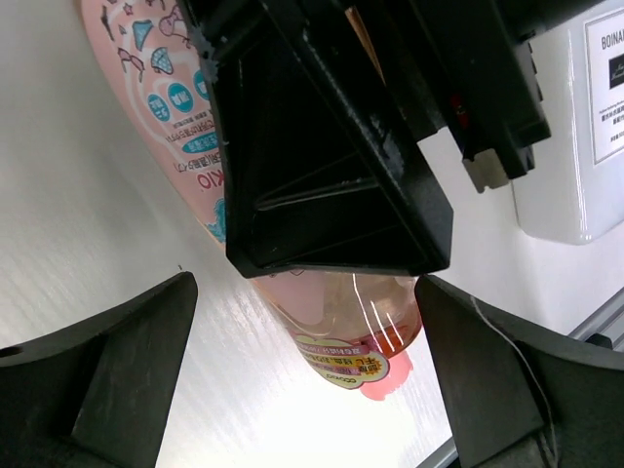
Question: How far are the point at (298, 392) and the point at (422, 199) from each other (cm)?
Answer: 16.4

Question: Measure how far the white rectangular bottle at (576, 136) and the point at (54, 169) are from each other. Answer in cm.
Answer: 24.8

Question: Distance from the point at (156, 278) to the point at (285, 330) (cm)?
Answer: 6.9

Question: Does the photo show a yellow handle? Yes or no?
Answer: no

